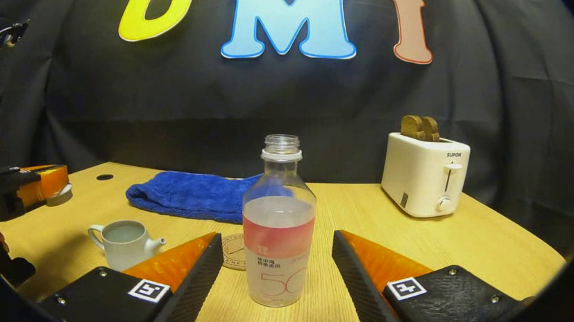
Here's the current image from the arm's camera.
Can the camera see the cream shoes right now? no
